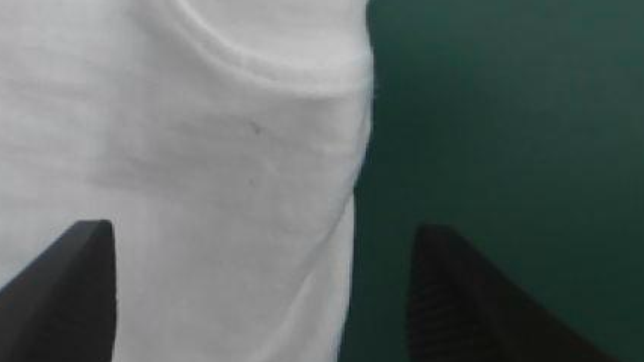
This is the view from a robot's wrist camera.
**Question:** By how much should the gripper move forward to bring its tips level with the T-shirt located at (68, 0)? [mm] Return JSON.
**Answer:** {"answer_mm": 82}

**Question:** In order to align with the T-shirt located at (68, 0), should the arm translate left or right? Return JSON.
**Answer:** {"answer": "left"}

